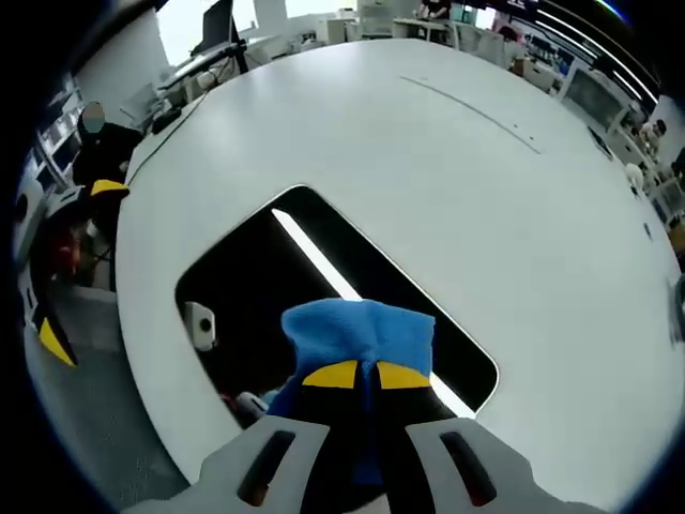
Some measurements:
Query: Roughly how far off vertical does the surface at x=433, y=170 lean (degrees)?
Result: 90°
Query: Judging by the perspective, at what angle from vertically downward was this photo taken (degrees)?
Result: 27°
